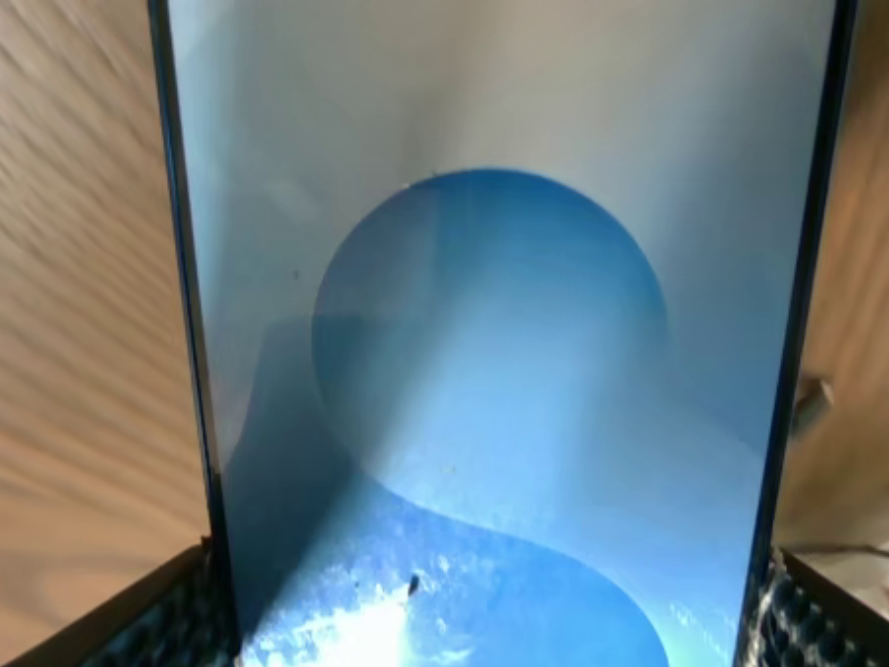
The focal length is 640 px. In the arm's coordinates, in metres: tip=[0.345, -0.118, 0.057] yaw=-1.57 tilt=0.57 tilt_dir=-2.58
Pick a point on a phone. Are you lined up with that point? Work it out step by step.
Phone: pixel (501, 184)
Where the gripper would land: (485, 582)
Error right in the image ≈ 0.010 m
Error up in the image ≈ 0.050 m
Image right, in the arm's axes = (cos(yaw), sin(yaw)) = (cos(-1.57), sin(-1.57)) = (0.001, -1.000)
Image up, in the arm's axes = (-sin(yaw), cos(yaw)) = (1.000, 0.001)
Move = error right × image right + error up × image up = 0.010 × (0.001, -1.000) + 0.050 × (1.000, 0.001) = (0.050, -0.010) m
New position = tip + move = (0.345, -0.118) + (0.050, -0.010) = (0.395, -0.128) m
Length of the move = √(0.050² + (-0.010)²) = 0.051 m
Lined up (within 0.02 m)? 0.051 ≥ 0.02, so no
